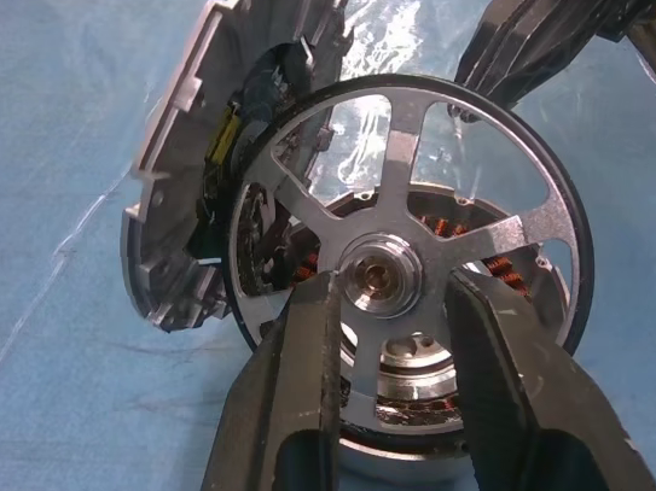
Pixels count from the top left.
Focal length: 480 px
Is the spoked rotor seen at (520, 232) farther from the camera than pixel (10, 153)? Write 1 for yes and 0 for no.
0
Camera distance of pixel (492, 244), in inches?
4
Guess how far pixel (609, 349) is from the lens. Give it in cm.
16
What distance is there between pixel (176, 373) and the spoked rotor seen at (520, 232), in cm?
12
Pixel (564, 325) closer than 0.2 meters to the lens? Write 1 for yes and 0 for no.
1
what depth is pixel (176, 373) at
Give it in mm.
164
